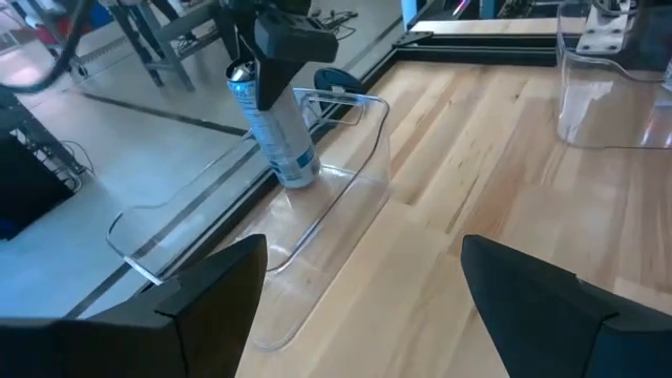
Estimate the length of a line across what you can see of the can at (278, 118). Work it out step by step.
Physical size ≈ 5.7 cm
Opposite edges: (252, 132), (298, 109)
Apparent size = sqrt((298 - 252)^2 + (132 - 109)^2) = 51 px
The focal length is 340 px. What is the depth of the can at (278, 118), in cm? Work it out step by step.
Depth = focal length * physical size / apparent size = 340 * 5.7 / 51 = 38.0 cm
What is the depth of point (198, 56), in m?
3.50
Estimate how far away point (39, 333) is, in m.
0.03
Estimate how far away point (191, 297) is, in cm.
6.4
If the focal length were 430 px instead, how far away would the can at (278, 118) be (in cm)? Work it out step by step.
Depth = focal length * physical size / apparent size = 430 * 5.7 / 51 = 48.1 cm
